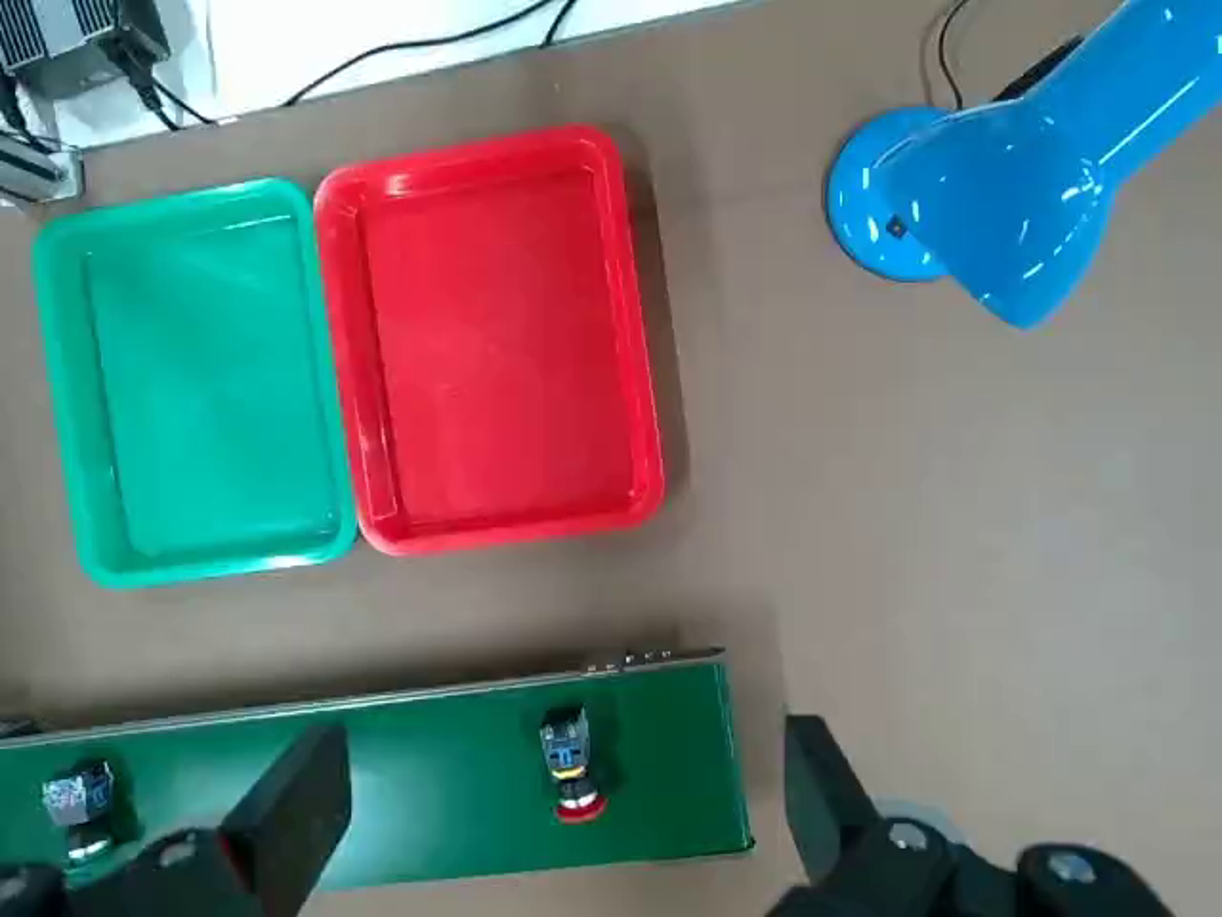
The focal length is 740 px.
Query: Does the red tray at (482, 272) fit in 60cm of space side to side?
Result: yes
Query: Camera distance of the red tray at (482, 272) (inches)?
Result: 25.1in from the camera.
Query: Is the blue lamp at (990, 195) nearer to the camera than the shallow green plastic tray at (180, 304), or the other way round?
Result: The closer one is the blue lamp.
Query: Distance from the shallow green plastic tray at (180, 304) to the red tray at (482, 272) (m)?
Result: I'd say 0.281m.
